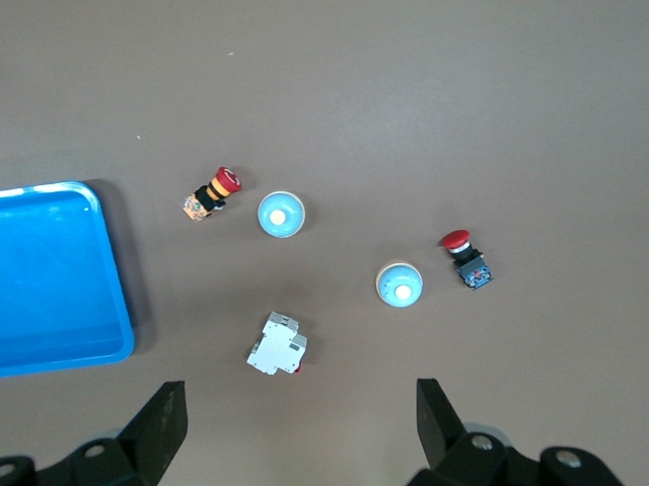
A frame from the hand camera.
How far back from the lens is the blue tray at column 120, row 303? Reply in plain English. I'd estimate 54 centimeters.
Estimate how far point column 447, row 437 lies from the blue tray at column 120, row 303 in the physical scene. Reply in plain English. Just about 54 centimeters.
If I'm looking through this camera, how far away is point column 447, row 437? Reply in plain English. Roughly 11 centimeters from the viewpoint.
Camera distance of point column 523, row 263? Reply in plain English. Looks like 55 centimeters.
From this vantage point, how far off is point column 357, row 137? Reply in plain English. Close to 52 centimeters.
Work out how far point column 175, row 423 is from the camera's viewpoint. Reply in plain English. I'd say 14 centimeters.
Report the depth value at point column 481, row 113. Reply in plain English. 51 centimeters, roughly.
